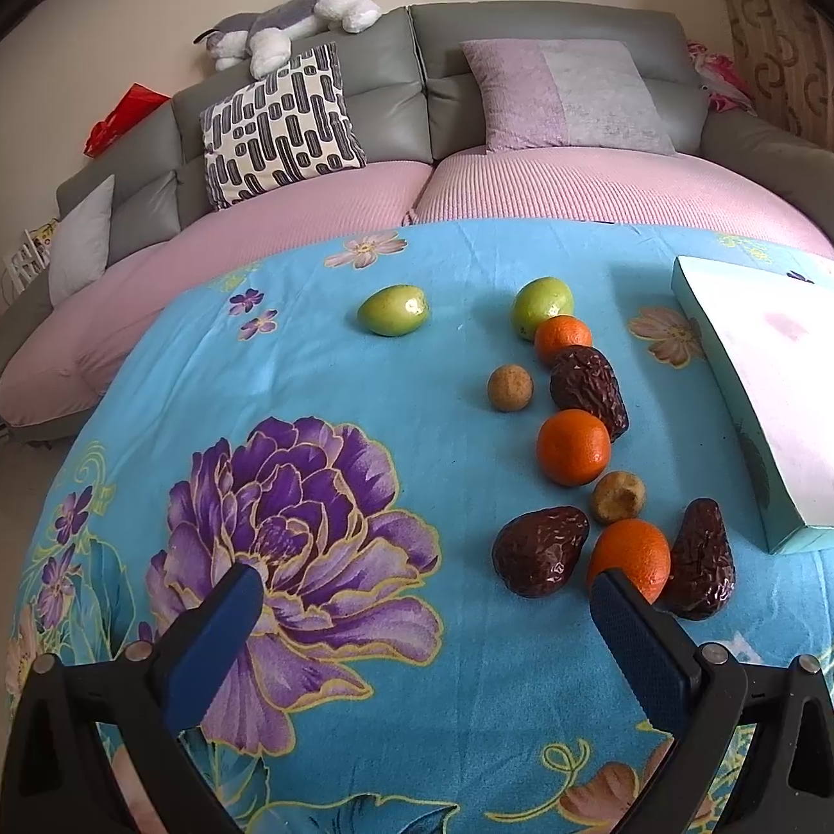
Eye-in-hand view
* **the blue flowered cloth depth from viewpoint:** 13.7 cm
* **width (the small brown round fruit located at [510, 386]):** 2.5 cm
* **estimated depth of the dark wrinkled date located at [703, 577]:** 11.9 cm
